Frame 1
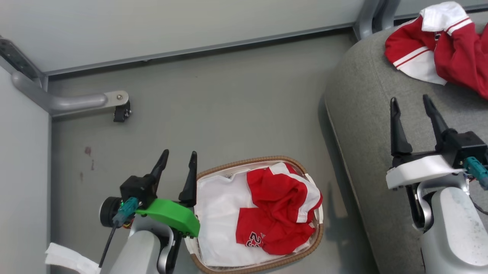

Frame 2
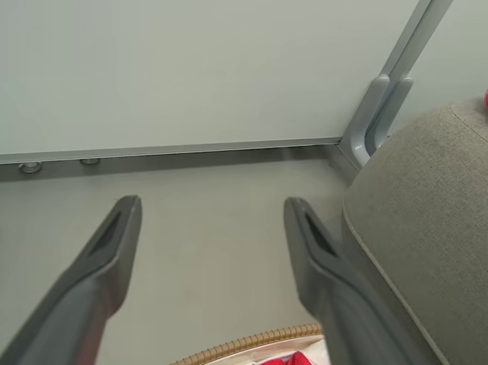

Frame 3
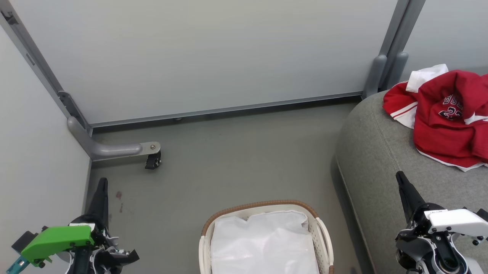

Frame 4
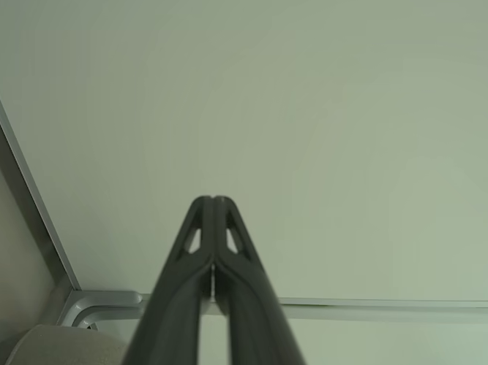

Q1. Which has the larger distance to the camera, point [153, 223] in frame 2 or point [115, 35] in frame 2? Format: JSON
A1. {"answer": "point [153, 223] in frame 2"}

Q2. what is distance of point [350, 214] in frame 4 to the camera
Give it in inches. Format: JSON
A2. {"answer_in": 28.6}

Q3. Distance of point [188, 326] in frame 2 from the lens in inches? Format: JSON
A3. {"answer_in": 19.9}

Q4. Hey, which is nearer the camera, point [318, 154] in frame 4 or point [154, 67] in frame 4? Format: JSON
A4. {"answer": "point [154, 67] in frame 4"}

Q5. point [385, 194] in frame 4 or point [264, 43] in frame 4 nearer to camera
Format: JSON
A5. {"answer": "point [264, 43] in frame 4"}

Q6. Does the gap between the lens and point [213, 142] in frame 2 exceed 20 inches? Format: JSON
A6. {"answer": true}

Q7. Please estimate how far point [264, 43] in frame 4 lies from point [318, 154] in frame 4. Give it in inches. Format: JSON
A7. {"answer_in": 8.6}

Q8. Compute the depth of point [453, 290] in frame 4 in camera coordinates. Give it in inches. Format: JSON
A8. {"answer_in": 33.5}

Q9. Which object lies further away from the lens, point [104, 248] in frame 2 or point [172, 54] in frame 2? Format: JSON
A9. {"answer": "point [172, 54] in frame 2"}

